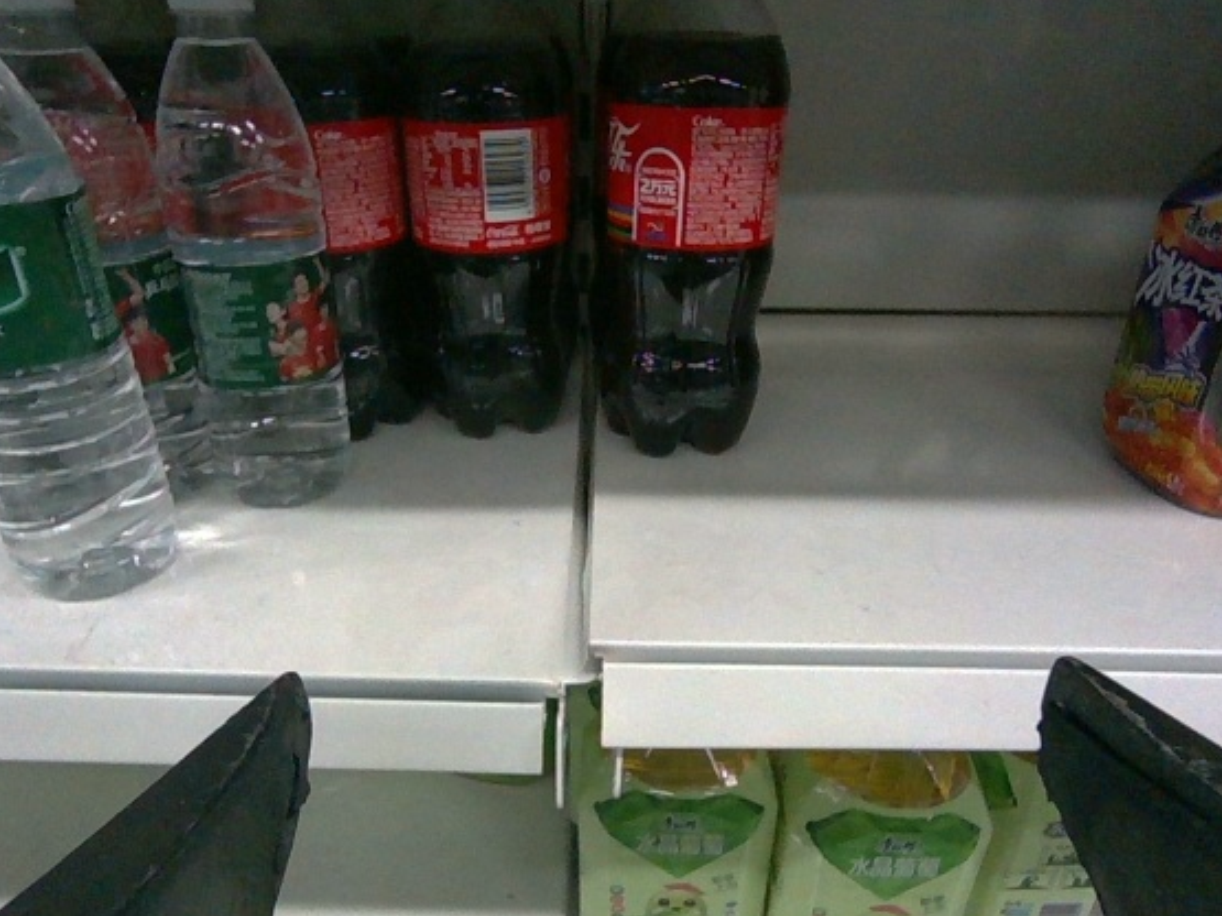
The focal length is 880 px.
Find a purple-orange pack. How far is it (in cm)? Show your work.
Pixel: (1201, 346)
Opposite edges: (1190, 179), (1190, 509)
Span in pixels = 509 - 179 = 330 px
Physical span ~ 14.3 cm
Depth = focal length * physical span / span in pixels = 880 * 14.3 / 330 = 38.1 cm
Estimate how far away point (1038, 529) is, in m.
0.38
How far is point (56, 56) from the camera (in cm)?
32.7
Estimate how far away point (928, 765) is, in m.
0.38
